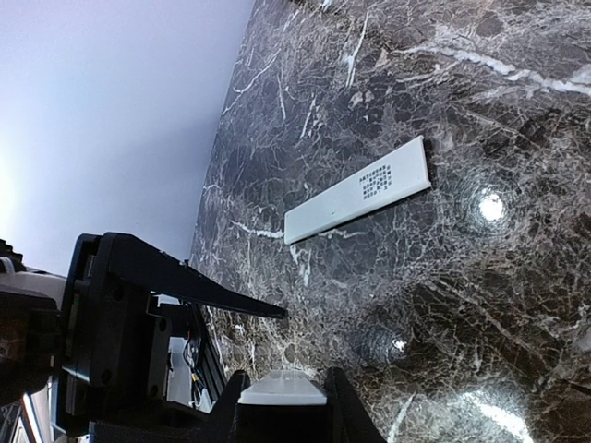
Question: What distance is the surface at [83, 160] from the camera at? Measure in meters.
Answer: Roughly 0.589 m from the viewpoint.

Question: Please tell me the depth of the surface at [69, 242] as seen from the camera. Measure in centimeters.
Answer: Estimated at 61.2 cm.

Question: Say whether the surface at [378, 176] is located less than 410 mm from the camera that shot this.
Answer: Yes

